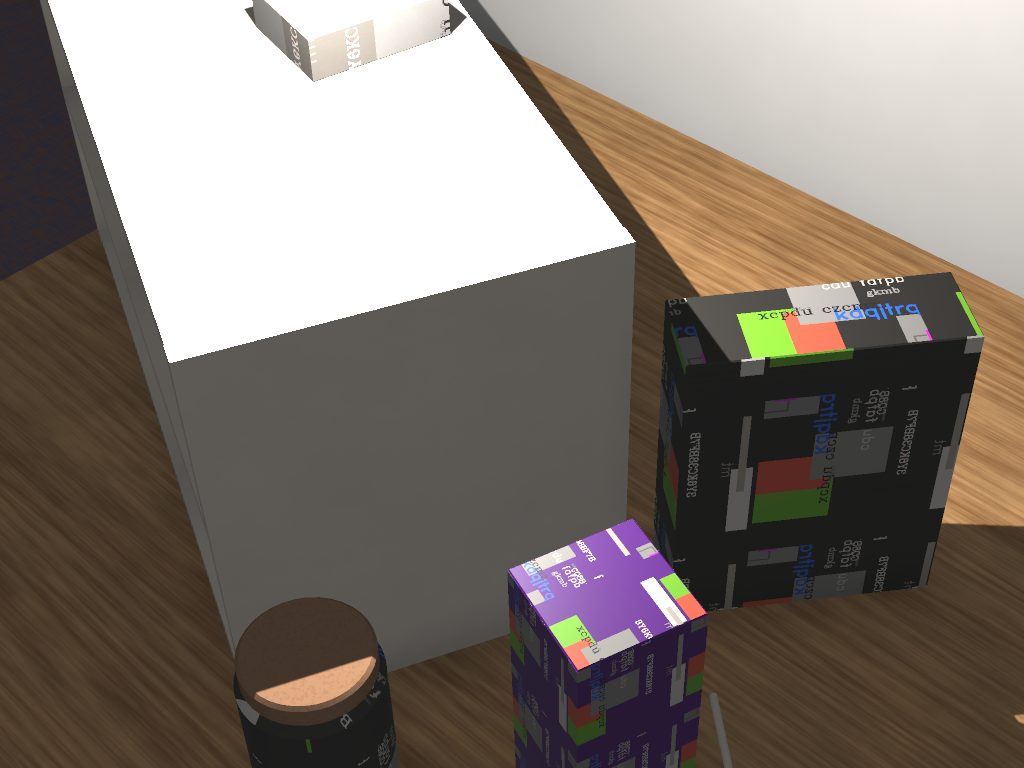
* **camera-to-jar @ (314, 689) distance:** 76.6 centimetres
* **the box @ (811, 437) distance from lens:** 88.7 centimetres
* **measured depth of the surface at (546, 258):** 79.5 centimetres
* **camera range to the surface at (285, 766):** 78.8 centimetres
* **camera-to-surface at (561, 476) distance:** 89.7 centimetres
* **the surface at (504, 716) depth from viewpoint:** 92.8 centimetres
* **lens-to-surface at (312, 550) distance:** 86.1 centimetres
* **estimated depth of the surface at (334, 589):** 88.8 centimetres
